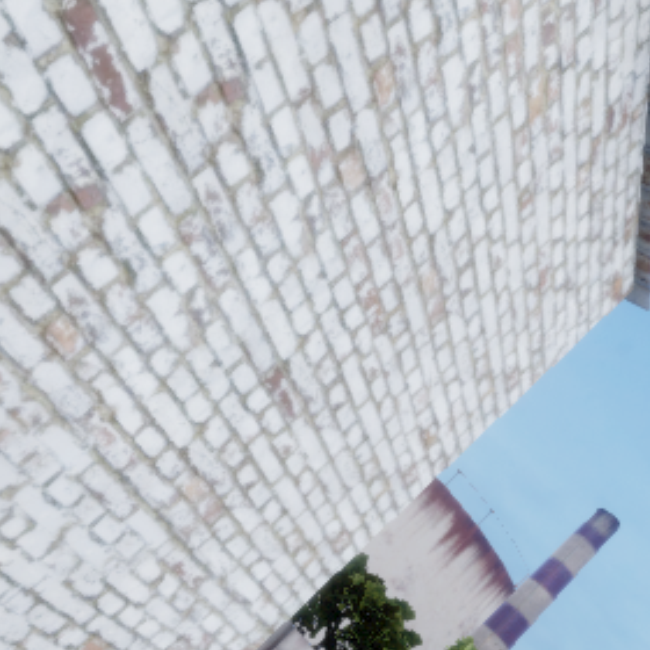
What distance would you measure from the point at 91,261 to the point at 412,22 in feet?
10.5

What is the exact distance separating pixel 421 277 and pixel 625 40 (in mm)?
3354

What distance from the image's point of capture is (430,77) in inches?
259

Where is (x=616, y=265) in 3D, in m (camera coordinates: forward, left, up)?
(10.87, -4.09, 0.82)

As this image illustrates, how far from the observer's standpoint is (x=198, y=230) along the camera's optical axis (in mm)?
5692

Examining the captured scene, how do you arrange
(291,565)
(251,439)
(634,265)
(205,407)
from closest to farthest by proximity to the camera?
(205,407) < (251,439) < (291,565) < (634,265)

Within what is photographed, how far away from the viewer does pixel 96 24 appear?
445cm

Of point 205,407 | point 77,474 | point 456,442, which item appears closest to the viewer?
point 77,474

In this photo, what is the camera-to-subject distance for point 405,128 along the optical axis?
666cm

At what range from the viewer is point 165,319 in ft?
19.3

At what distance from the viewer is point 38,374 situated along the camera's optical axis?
534 centimetres

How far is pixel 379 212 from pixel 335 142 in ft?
3.27

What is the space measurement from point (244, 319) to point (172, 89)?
2163 mm

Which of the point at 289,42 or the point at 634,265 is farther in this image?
the point at 634,265

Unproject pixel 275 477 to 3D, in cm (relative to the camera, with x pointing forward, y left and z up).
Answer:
(793, 56, -165)

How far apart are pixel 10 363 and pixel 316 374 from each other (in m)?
3.23

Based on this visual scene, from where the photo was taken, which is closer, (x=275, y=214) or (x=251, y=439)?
(x=275, y=214)

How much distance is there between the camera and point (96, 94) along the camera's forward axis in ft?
15.3

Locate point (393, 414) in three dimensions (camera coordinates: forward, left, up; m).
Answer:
(8.90, -0.79, -1.08)

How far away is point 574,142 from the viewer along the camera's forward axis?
338 inches

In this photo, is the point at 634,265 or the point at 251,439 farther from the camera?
the point at 634,265

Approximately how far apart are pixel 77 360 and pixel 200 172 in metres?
1.69

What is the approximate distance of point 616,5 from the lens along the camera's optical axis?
7.84 metres
